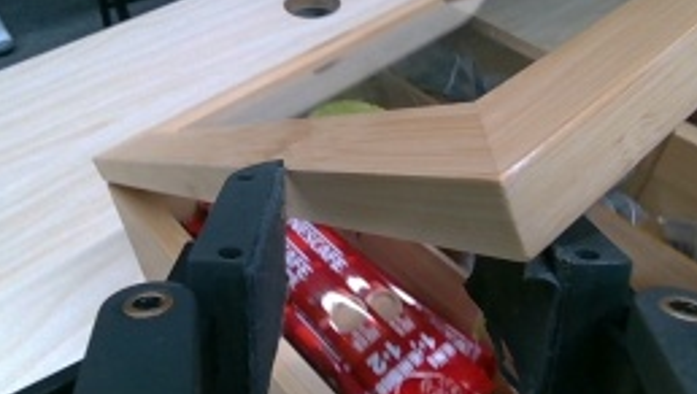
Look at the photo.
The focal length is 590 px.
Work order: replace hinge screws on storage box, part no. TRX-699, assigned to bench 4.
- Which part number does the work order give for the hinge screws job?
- TRX-699
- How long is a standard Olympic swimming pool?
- 50 metres
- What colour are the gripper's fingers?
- The gripper's fingers are black.
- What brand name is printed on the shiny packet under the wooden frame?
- Nescafé
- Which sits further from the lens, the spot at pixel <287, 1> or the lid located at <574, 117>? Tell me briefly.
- The spot at pixel <287, 1> is farther.
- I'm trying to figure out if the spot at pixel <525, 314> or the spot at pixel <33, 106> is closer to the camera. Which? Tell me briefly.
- the spot at pixel <525, 314>
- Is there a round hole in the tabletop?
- Yes, there is.
